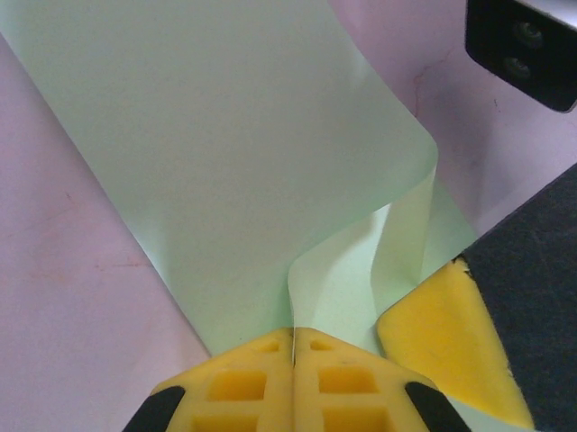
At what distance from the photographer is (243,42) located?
11.3 centimetres

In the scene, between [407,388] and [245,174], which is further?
[245,174]

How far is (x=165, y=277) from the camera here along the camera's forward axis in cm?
8.9

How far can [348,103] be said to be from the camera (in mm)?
124

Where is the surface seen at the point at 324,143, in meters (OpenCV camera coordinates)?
(0.011, -0.024, 0.116)

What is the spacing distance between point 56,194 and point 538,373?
110 millimetres

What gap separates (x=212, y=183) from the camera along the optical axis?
9.9 centimetres

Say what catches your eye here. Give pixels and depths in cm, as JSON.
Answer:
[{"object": "sheet", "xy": [207, 153], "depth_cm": 10.0}]

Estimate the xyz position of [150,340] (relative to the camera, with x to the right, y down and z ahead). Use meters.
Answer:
(-0.033, 0.030, 0.085)

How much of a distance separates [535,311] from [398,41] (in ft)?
0.376

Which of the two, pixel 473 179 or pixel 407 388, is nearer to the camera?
pixel 407 388

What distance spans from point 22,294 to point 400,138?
12.1 centimetres

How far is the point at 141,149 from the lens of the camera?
0.094m

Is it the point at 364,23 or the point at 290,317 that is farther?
the point at 364,23

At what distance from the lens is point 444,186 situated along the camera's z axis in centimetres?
13.2

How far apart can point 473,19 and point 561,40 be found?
0.025 metres

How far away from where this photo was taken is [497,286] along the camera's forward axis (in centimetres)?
7.1

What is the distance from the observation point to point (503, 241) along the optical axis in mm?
72
